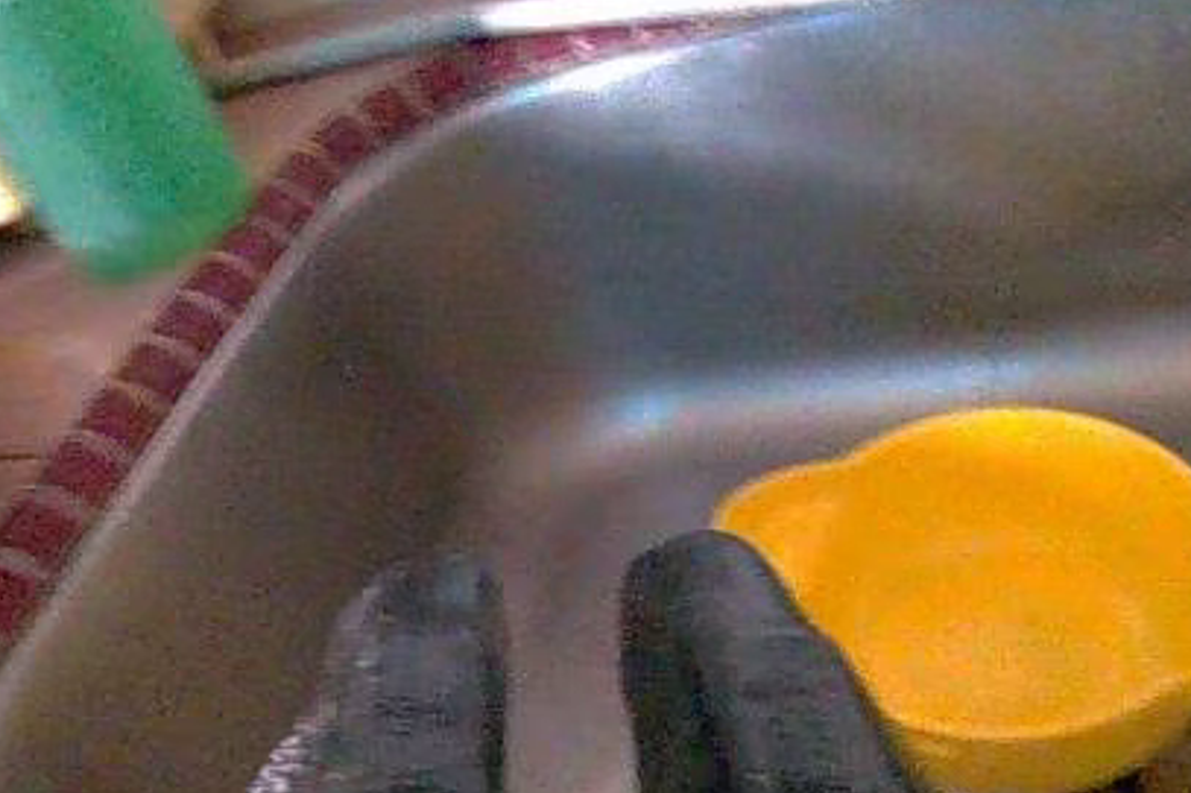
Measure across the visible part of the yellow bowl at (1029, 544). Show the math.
True span ≈ 10.0 cm
Edges: (966, 411), (1137, 771)
Span in pixels = √((1137 - 966)² + (771 - 411)²) = 399 px
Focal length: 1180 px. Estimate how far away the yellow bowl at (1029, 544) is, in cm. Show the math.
Distance from the camera = focal length · true span / span in pixels = 1180 · 10.0 / 399 = 29.6 cm
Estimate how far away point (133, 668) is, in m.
0.280
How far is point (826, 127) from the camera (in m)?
0.338
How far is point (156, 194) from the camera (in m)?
0.324
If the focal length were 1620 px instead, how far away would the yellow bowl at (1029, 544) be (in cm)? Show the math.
Distance from the camera = focal length · true span / span in pixels = 1620 · 10.0 / 399 = 40.6 cm
